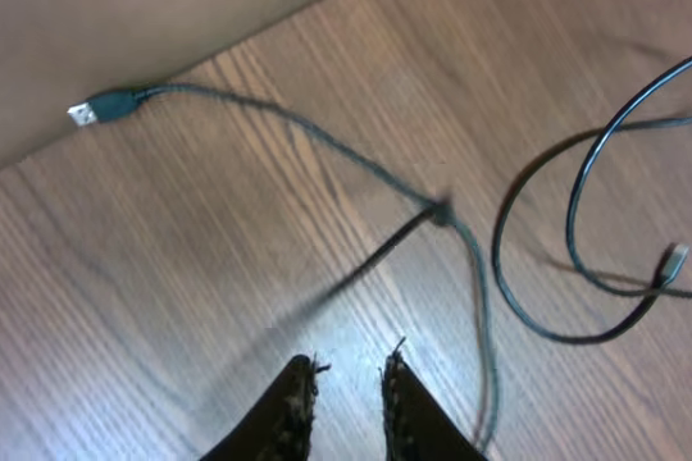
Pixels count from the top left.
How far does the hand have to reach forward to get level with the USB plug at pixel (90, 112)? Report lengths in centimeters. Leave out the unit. 20.3
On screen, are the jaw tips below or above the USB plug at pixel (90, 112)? Below
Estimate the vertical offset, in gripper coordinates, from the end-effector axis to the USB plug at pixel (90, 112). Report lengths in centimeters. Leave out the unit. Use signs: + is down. -2.4
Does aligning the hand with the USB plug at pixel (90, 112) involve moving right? No
